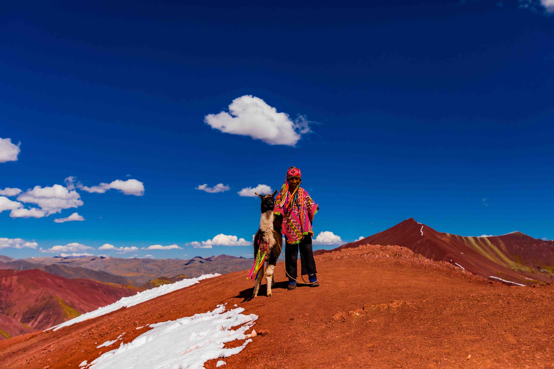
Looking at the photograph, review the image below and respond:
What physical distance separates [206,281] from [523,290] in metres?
15.2

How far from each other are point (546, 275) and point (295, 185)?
2913cm

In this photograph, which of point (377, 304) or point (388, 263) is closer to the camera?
point (377, 304)

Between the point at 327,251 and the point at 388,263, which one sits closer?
the point at 388,263

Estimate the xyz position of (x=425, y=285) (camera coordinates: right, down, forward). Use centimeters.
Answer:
(385, 263, 732)

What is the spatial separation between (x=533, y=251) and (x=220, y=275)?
2961 cm

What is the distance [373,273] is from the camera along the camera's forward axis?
952 cm

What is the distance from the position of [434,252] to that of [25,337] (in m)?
28.1

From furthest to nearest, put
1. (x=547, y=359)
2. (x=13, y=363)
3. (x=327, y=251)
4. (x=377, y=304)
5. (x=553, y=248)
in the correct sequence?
(x=553, y=248) → (x=327, y=251) → (x=13, y=363) → (x=377, y=304) → (x=547, y=359)

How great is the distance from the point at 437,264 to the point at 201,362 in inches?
424

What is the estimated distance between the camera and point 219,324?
6398mm

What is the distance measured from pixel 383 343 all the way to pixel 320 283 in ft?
14.7

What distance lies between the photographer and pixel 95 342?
8.47 metres

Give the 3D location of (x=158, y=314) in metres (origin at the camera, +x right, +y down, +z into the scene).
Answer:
(-4.14, 4.54, 9.81)

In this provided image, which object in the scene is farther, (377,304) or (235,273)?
(235,273)

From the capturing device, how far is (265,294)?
8062 mm

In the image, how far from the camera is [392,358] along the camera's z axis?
3.65 m

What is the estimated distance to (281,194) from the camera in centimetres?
842

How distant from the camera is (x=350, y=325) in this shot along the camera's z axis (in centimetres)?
489

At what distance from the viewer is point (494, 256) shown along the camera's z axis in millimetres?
26344

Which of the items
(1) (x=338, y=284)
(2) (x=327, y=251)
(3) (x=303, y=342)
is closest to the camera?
(3) (x=303, y=342)

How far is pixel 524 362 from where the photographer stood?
3150 millimetres

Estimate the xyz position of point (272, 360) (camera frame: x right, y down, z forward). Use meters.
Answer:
(-0.07, 2.64, 4.20)
